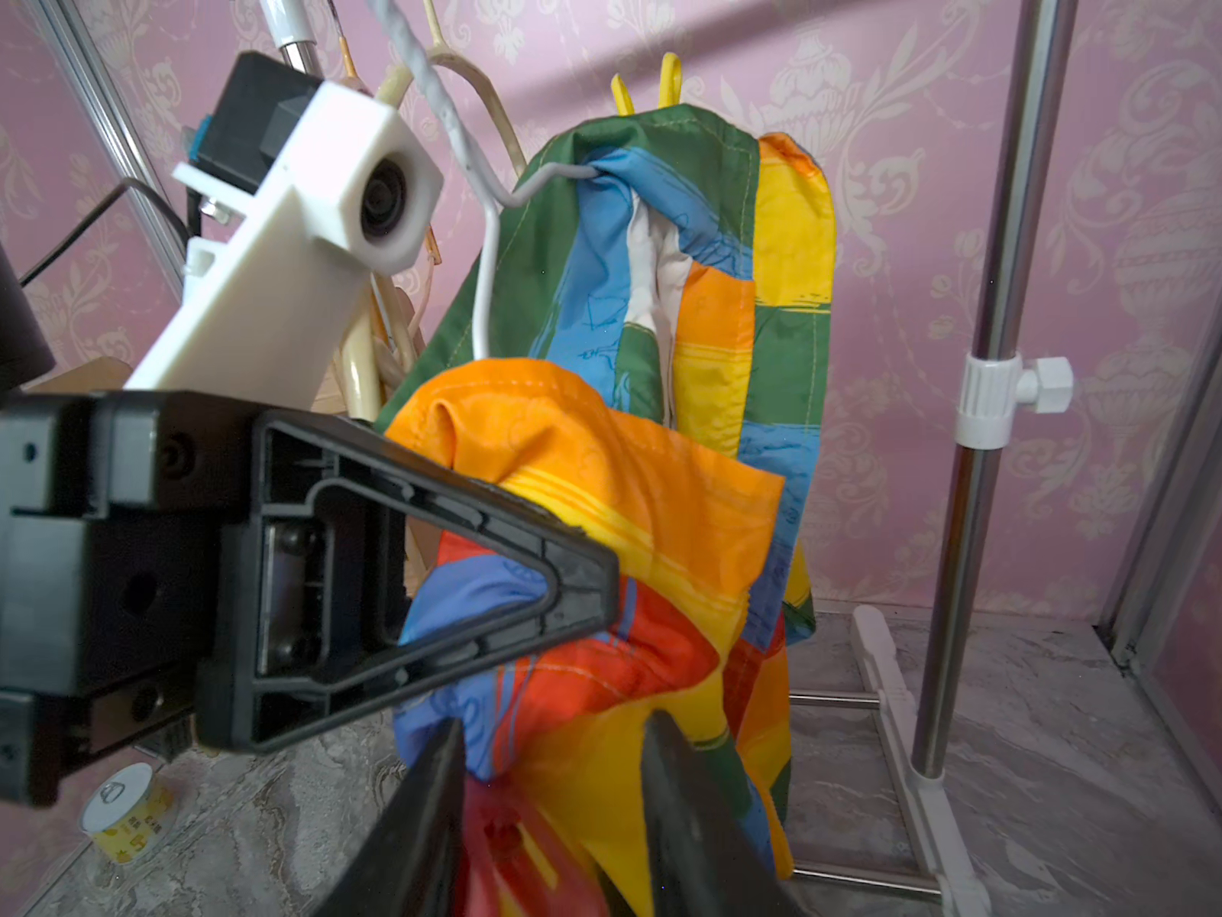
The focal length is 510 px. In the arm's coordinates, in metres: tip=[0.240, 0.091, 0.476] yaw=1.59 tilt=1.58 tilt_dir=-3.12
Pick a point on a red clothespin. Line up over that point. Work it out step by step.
Red clothespin: pixel (512, 843)
Going straight down, the gripper lands at: (569, 801)
Gap right in the picture ~ -0.011 m
Gap up in the picture ~ -0.007 m
Picture right, in the arm's axes = (cos(yaw), sin(yaw)) = (cos(1.59), sin(1.59)) = (-0.019, 1.000)
Picture up, in the arm's axes = (-sin(yaw), cos(yaw)) = (-1.000, -0.019)
Move = gap right * picture right + gap up * picture up = -0.011 * (-0.019, 1.000) + (-0.007) * (-1.000, -0.019) = (0.007, -0.011) m
New position = tip + move = (0.240, 0.091) + (0.007, -0.011) = (0.247, 0.080) m
Length of the move = sqrt(0.007**2 + (-0.011)**2) = 0.013 m
Lined up already (within 0.02 m)? 0.013 < 0.02, so yes
